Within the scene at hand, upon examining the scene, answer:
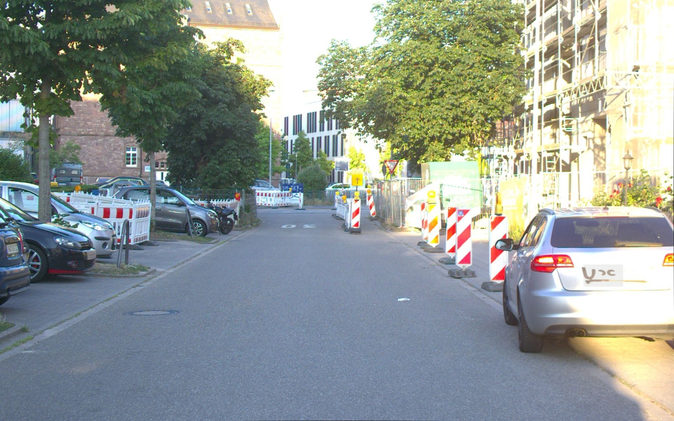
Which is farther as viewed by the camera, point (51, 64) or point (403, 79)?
point (403, 79)

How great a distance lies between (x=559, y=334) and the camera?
10.8 metres

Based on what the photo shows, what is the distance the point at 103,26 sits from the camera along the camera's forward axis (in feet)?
68.8

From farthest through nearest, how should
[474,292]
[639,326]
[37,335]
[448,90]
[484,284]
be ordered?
[448,90] > [484,284] > [474,292] > [37,335] > [639,326]

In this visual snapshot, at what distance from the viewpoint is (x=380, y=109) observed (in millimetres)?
48008

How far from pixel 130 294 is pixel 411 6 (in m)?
32.8

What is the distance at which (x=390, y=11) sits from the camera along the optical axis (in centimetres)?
4996

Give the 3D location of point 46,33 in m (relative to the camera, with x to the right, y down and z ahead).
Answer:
(-5.19, -3.09, 21.68)

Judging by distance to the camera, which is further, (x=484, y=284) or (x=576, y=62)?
(x=576, y=62)

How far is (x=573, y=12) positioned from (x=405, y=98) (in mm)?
8755

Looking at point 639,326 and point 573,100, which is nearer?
point 639,326

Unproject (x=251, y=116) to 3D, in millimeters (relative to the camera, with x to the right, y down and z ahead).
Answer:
(-3424, -3683, 49633)

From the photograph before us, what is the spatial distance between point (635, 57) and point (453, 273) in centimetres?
1247

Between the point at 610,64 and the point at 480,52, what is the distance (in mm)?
7762

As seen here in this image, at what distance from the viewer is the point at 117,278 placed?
20802mm

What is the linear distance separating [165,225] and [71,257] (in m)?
16.5

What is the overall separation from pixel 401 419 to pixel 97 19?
1580cm

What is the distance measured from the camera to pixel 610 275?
11.3 m

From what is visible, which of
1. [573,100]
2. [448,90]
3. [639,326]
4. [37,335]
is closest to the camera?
[639,326]

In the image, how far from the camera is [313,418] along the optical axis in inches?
329

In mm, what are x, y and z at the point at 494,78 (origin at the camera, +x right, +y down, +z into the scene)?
(6368, -5048, 47825)

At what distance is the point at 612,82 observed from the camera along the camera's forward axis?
38.5 metres

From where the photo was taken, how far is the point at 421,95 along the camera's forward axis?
4900cm
